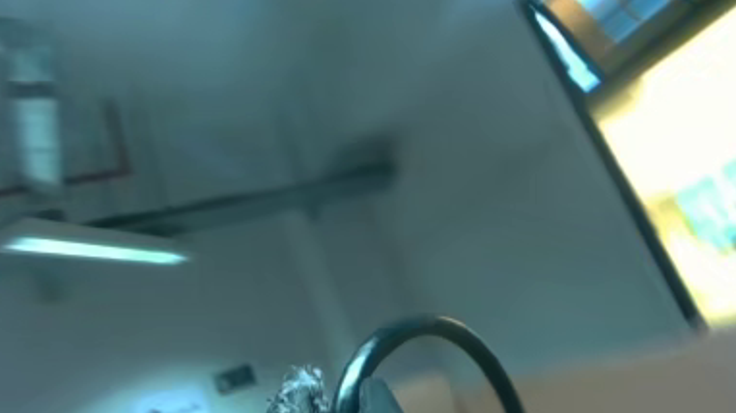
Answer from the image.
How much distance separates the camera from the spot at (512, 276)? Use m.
around 3.73 meters
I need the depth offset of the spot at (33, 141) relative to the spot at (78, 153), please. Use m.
around -1.23 meters
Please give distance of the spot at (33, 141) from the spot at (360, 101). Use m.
around 2.12 meters
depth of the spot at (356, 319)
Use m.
around 4.41 meters
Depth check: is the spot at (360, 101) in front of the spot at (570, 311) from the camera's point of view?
no
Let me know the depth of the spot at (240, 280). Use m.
around 4.26 meters
